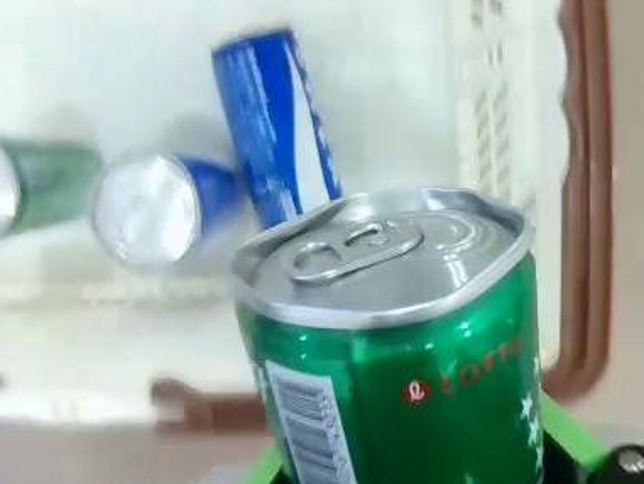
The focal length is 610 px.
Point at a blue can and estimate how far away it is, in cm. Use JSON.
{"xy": [158, 202], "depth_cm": 24.4}
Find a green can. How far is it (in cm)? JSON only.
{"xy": [0, 188], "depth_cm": 23.3}
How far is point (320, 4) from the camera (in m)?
0.367
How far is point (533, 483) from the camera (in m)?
0.110
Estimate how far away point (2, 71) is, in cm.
34.9
